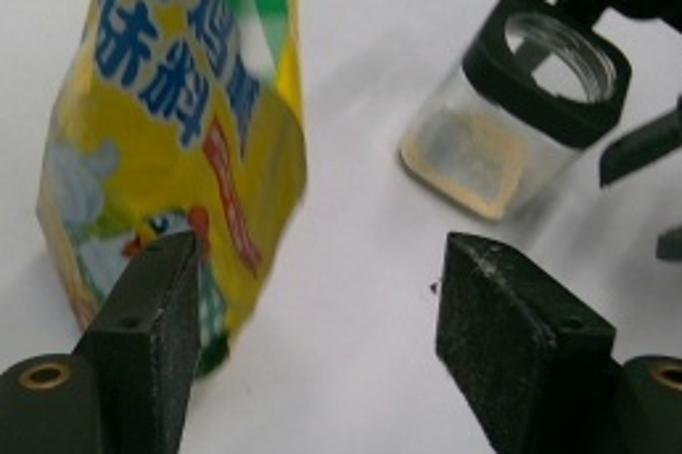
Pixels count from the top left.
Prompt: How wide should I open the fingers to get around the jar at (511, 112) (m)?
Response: Approx. 0.068 m.

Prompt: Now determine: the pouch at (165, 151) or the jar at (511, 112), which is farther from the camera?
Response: The jar.

